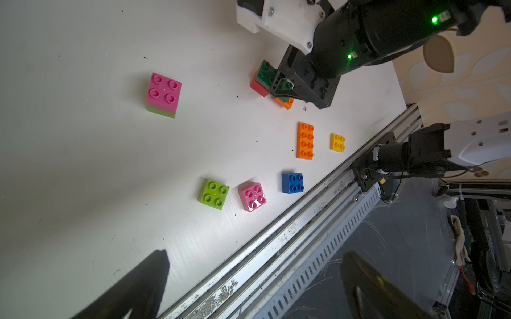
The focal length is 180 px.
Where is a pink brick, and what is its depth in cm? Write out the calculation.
Pixel: (252, 197)
Edge pixels: (241, 201), (263, 192)
Size in the image = √((263 - 241)² + (201 - 192)²) = 24 px
True size ≈ 3.5 cm
Depth = focal length × true size / size in the image = 180 × 3.5 / 24 = 26.2 cm
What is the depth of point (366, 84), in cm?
45.3
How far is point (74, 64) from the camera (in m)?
0.196
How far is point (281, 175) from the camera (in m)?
0.311
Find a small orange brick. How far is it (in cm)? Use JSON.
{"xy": [306, 130], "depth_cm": 33.5}
